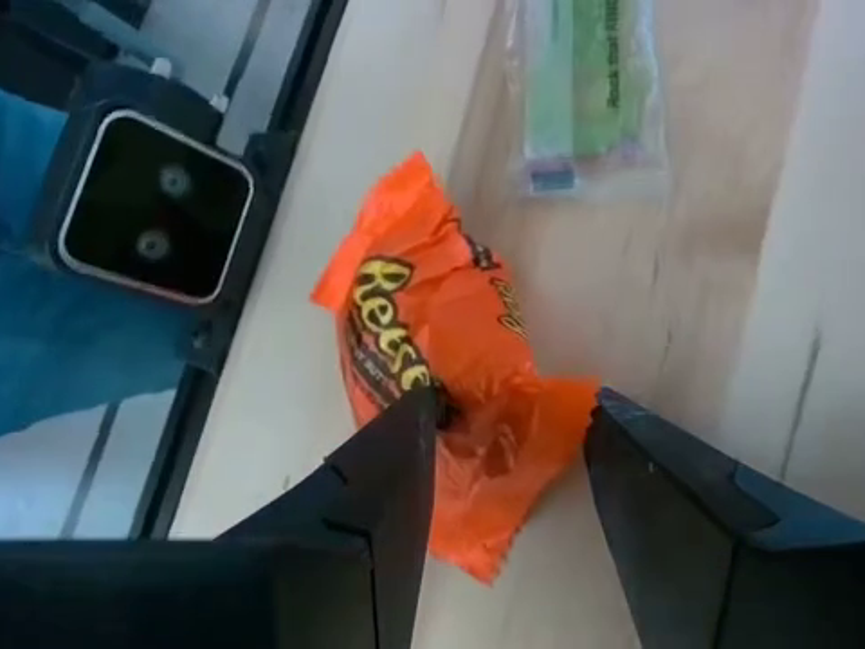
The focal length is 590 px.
Question: Imagine showing someone this image flipped left-to-right; which object would they see farther right, the orange packet at x=418, y=325 or the green packet at x=590, y=82?
Answer: the orange packet

Question: Ranking the objects by how close they appear to the image's bottom edge, closest first, does the orange packet at x=418, y=325 rank above the green packet at x=590, y=82?
Answer: yes

Question: Which side of the frame, right or left, holds the green packet at x=590, y=82?
Answer: right

